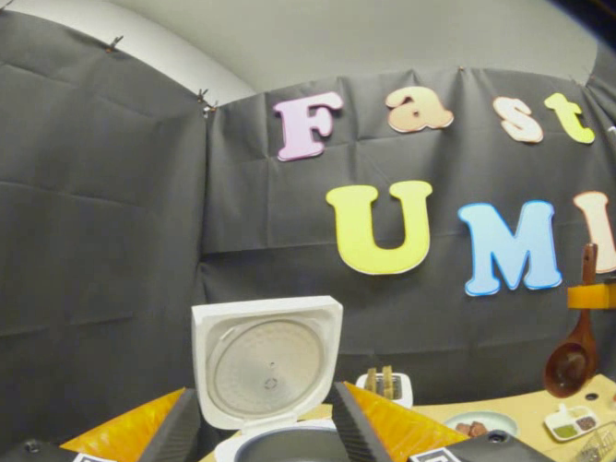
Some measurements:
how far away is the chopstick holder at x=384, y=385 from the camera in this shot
In this image, the depth of the chopstick holder at x=384, y=385 is roughly 53.4 cm.
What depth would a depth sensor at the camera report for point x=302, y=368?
Point x=302, y=368 has a depth from the camera of 46.1 cm.
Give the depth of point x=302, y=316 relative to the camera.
The estimated depth of point x=302, y=316 from the camera is 45.2 cm.
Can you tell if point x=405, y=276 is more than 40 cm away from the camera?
Yes
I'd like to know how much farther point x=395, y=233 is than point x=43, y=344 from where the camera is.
The additional distance from the camera to point x=395, y=233, beyond point x=43, y=344, is 48.7 cm.
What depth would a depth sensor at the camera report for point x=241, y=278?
The distance from the camera to point x=241, y=278 comes out to 106.4 cm.
